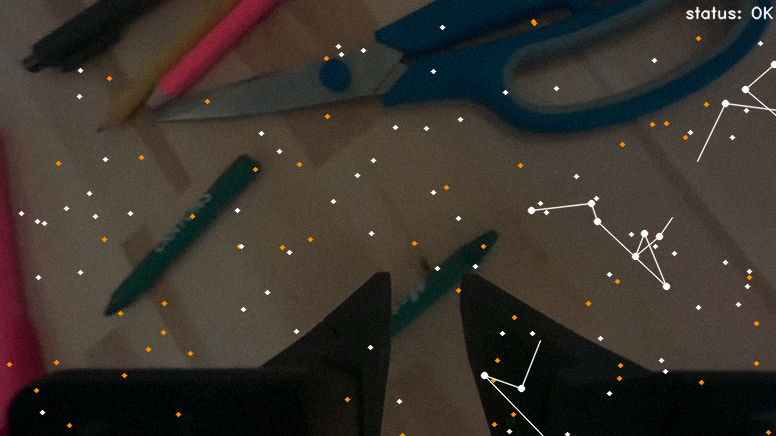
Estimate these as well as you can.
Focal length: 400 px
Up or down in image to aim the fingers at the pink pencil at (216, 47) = up
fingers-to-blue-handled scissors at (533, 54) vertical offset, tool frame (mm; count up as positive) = 61
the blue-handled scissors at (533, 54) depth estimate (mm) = 114
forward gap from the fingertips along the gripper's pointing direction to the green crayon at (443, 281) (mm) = 16
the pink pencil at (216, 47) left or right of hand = left
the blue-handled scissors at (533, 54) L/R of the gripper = right
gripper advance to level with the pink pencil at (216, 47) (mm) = 59
